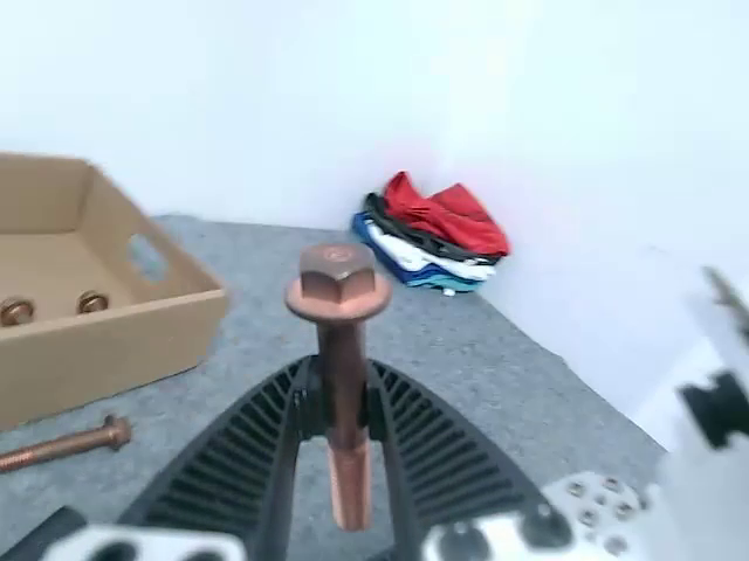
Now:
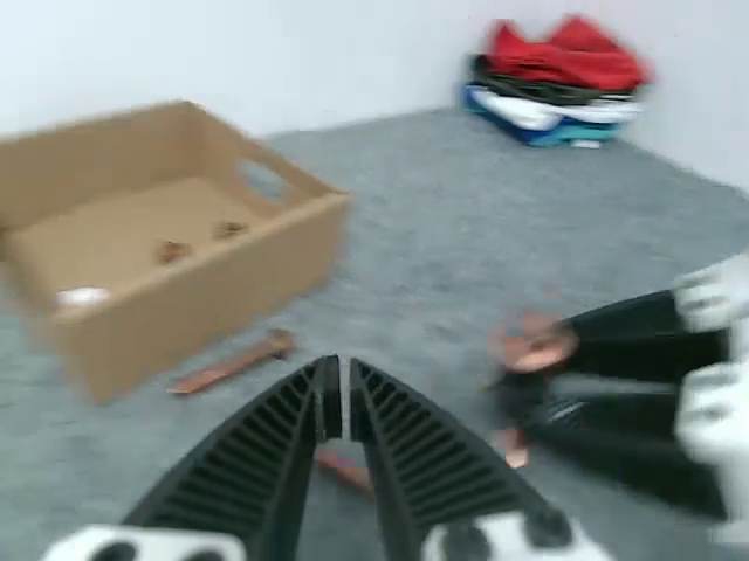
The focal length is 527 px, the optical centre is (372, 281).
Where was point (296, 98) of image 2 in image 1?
[199, 188]
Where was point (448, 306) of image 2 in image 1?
hidden
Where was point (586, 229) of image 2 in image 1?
[438, 369]
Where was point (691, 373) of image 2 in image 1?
hidden
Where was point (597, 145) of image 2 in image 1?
[460, 296]
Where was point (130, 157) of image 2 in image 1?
[6, 202]
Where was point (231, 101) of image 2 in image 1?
[132, 173]
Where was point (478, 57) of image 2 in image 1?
[374, 196]
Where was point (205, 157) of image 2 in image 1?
[88, 220]
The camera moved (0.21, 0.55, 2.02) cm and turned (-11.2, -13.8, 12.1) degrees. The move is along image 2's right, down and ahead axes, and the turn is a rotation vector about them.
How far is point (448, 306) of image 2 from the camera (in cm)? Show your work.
Match in image 1: hidden, so can't triangulate
Estimated depth ≈ 38.1 cm
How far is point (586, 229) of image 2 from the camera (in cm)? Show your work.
Match in image 1: (438, 369)
Lens distortion: small
Without the rotation = (438, 369) rotated by (11.2, 13.8, -12.1) degrees = (579, 237)
Shift in y = 237 − 229 = 8 px, too small to triangulate
Estimated depth ≈ 49.0 cm
